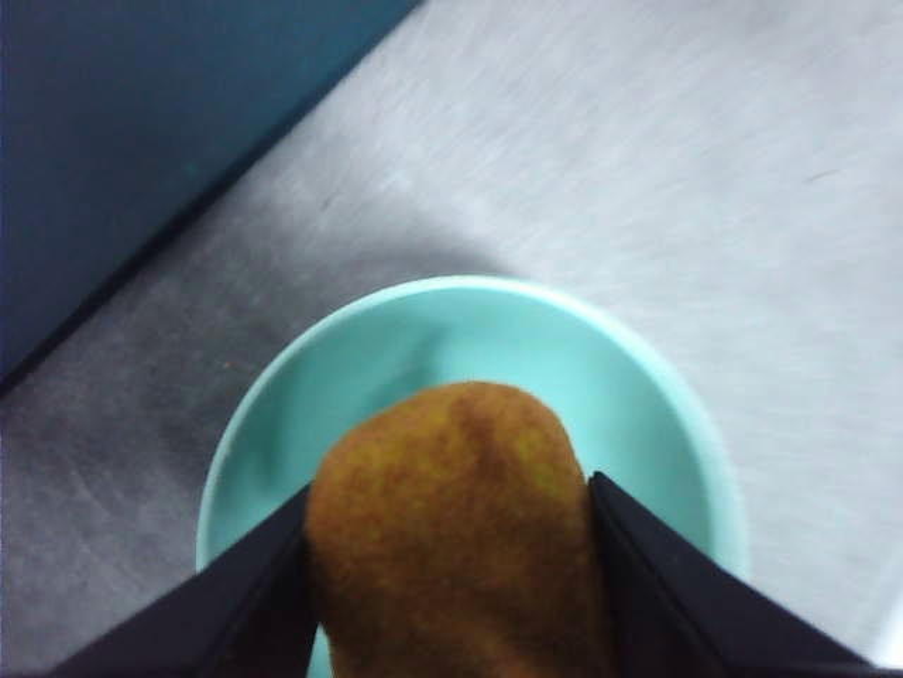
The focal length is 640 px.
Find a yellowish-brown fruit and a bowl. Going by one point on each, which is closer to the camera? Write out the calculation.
Yellowish-brown fruit: at (449, 523), depth: about 9.3 cm
Bowl: at (409, 338), depth: about 17.4 cm
Comparison: 9.3 < 17.4
Closer to the camera: yellowish-brown fruit
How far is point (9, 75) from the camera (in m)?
0.20
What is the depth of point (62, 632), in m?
0.18
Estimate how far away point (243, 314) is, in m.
0.20
